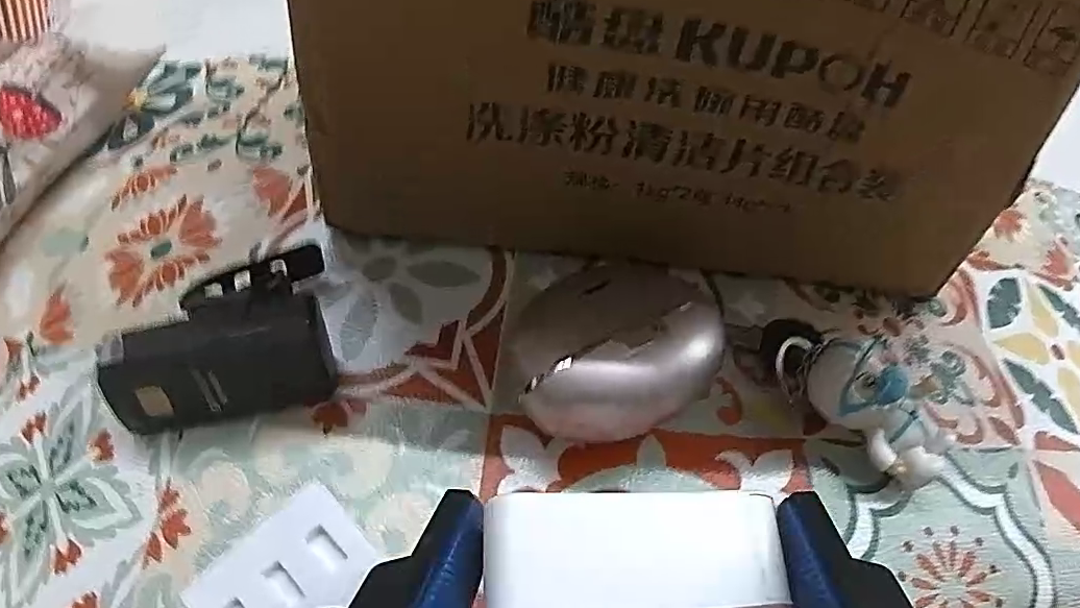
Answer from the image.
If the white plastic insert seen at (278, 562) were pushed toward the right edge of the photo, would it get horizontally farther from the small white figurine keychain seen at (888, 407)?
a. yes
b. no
b. no
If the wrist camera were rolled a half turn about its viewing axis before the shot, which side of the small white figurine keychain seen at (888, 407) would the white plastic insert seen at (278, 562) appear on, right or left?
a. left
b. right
b. right
